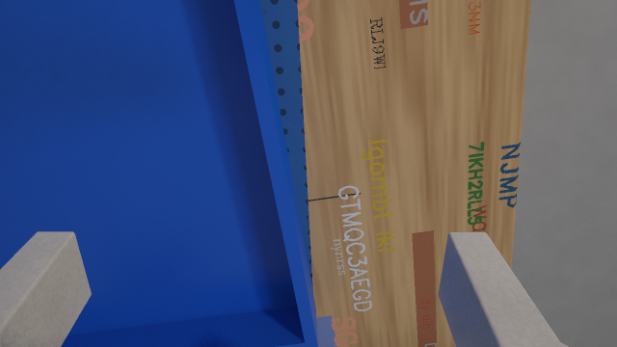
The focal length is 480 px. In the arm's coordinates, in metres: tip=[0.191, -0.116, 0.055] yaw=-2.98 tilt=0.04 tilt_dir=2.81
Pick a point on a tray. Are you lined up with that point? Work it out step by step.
Tray: at (155, 169)
Going straight down, the gripper lands at: (277, 83)
Error right in the image ≈ -0.060 m
Error up in the image ≈ -0.040 m
Image right, in the arm's axes = (cos(yaw), sin(yaw)) = (cos(-2.98), sin(-2.98)) = (-0.987, -0.161)
Image up, in the arm's axes = (-sin(yaw), cos(yaw)) = (0.161, -0.987)
Move = error right × image right + error up × image up = -0.060 × (-0.987, -0.161) + (-0.040) × (0.161, -0.987) = (0.053, 0.049) m
New position = tip + move = (0.191, -0.116) + (0.053, 0.049) = (0.244, -0.067) m
Length of the move = √(0.053² + 0.049²) = 0.072 m
Lined up (within 0.02 m)? 0.072 ≥ 0.02, so no
